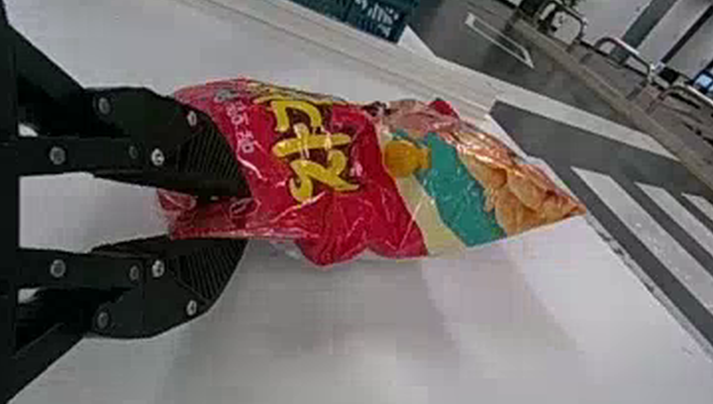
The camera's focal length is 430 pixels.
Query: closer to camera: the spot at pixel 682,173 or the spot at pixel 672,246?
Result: When the spot at pixel 682,173 and the spot at pixel 672,246 are compared by distance to the camera, the closer is the spot at pixel 672,246.
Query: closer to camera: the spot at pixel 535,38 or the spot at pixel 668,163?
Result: When the spot at pixel 535,38 and the spot at pixel 668,163 are compared by distance to the camera, the closer is the spot at pixel 668,163.
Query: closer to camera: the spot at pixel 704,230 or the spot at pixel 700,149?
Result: When the spot at pixel 704,230 and the spot at pixel 700,149 are compared by distance to the camera, the closer is the spot at pixel 704,230.
